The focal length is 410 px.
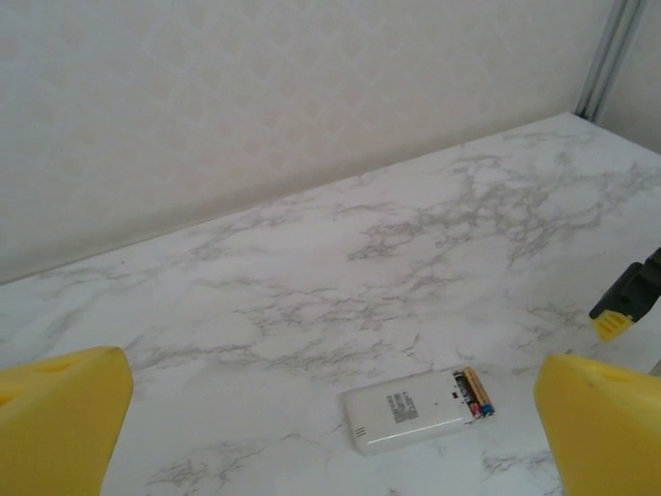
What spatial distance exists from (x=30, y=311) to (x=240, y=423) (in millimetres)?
318

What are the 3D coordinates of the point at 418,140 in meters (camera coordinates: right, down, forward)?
(0.153, -0.182, 0.691)

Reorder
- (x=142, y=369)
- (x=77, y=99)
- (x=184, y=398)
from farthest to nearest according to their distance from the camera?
1. (x=77, y=99)
2. (x=142, y=369)
3. (x=184, y=398)

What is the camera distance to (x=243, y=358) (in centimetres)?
42.2

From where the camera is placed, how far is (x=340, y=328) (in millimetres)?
441

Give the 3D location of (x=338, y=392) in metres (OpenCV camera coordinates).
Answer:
(0.009, 0.140, 0.388)

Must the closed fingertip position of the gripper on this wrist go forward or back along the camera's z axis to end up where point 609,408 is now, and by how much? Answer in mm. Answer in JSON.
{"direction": "back", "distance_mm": 24}

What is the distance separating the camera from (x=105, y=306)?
0.488 metres

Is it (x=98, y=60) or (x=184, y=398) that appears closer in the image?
(x=184, y=398)

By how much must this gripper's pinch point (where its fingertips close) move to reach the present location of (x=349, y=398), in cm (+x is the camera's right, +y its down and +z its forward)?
(1.8, 11.1, 27.9)

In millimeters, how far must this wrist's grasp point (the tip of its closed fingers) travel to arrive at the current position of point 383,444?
282

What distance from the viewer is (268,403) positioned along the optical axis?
0.383m

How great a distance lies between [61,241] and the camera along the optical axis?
551 millimetres

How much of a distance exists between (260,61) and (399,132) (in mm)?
261

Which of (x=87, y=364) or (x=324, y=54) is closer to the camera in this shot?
(x=87, y=364)

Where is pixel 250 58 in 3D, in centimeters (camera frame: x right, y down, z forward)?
(-9.7, -23.3, 49.8)

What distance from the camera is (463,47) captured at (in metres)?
0.610

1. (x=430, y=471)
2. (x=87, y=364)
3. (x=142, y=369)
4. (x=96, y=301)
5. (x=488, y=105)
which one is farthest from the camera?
(x=488, y=105)

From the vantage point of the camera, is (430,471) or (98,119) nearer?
(430,471)

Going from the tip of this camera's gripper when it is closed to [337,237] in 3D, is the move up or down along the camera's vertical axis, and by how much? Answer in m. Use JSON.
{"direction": "up", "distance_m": 0.042}

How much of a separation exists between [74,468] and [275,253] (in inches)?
18.10

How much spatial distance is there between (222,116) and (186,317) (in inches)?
10.35

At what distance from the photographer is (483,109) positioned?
2.313ft

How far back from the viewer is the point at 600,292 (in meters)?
0.453

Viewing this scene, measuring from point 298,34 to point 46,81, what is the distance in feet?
0.949

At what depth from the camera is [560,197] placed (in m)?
0.583

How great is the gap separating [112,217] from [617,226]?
2.245 feet
